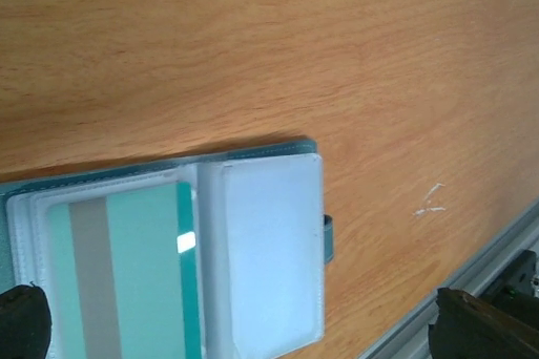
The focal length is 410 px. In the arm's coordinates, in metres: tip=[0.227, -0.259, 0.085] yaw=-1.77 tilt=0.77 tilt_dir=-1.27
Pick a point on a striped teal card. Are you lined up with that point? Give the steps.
Striped teal card: at (121, 249)
Going straight down, the gripper lands at: (120, 243)
Error right in the image ≈ 0.000 m
Error up in the image ≈ -0.002 m
Image right, in the arm's axes = (cos(yaw), sin(yaw)) = (cos(-1.77), sin(-1.77)) = (-0.198, -0.980)
Image up, in the arm's axes = (-sin(yaw), cos(yaw)) = (0.980, -0.198)
Move = error right × image right + error up × image up = 0.000 × (-0.198, -0.980) + (-0.002) × (0.980, -0.198) = (-0.002, 0.000) m
Target = tip + move = (0.227, -0.259) + (-0.002, 0.000) = (0.225, -0.259) m
Length of the move = √((-0.002)² + 0.000²) = 0.002 m
Lined up (within 0.02 m)? 0.002 < 0.02, so yes
